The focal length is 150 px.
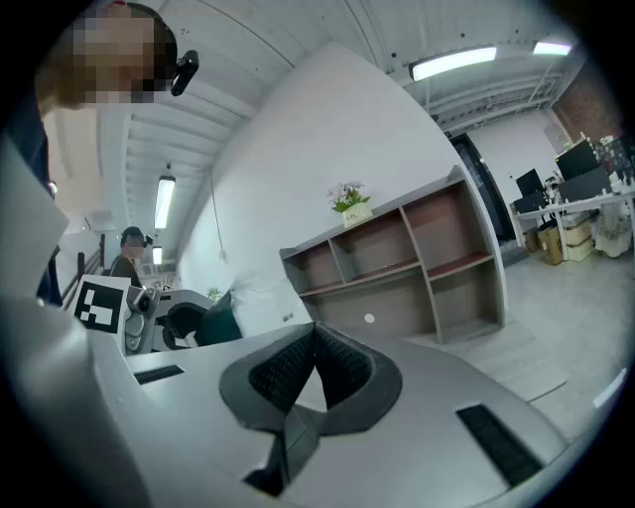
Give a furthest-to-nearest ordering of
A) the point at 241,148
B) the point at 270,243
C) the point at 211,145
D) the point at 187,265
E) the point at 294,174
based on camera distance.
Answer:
the point at 187,265 > the point at 211,145 > the point at 241,148 > the point at 270,243 > the point at 294,174

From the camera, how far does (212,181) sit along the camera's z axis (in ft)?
5.141

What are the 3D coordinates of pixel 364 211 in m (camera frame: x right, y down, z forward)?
(0.186, -0.160, 0.574)

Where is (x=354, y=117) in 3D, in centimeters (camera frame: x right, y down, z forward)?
(19.5, -71.7, 63.0)

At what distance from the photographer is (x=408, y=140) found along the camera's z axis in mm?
518

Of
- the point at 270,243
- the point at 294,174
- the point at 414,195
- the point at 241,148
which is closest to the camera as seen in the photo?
the point at 414,195

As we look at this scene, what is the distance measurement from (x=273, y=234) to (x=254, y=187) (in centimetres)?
45.5

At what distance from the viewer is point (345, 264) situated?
0.675m

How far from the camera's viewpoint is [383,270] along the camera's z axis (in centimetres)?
58.8

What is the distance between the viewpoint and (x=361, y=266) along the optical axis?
27.53 inches

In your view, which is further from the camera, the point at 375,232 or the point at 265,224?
the point at 265,224

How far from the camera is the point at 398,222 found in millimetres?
594

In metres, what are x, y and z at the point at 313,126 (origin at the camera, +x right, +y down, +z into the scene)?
(-0.031, -0.775, 0.768)

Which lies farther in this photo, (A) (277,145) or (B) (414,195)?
(A) (277,145)

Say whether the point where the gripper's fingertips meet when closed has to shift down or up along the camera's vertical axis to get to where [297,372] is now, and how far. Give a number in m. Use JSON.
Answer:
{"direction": "down", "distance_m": 0.025}

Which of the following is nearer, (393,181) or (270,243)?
(393,181)

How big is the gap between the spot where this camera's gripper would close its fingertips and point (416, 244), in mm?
504

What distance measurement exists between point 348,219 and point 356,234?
124 millimetres

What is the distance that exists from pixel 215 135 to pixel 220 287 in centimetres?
178.2

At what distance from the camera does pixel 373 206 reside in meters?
0.641

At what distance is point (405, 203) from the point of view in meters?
0.466

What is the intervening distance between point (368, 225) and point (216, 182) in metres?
1.819

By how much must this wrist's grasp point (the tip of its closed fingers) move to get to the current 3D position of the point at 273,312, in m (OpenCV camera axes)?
(-0.037, 0.007, 0.032)

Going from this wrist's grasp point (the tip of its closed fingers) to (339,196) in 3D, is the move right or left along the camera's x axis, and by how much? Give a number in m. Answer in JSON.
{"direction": "right", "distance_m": 0.093}

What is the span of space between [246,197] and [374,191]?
3.351 ft

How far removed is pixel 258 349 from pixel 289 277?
0.725 m

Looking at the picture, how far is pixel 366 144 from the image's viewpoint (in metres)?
0.621
